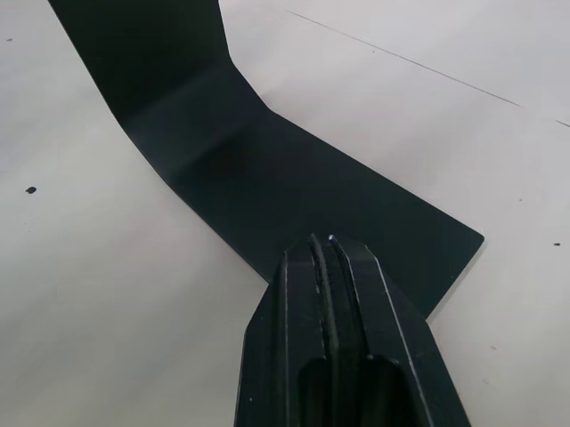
Operator: The point at <313, 247> or the point at <319, 100>, which one's closer?
Robot: The point at <313, 247>.
Operator: Which has the lower depth value, the point at <203, 135> or the point at <350, 44>?
Robot: The point at <203, 135>.
Operator: is the point at <337, 40> nearer to camera compared to the point at <149, 149>
Robot: No.
Operator: I want to know how far the point at <264, 250> is from the camera. [centimeters]
Robot: 11.1 centimetres.
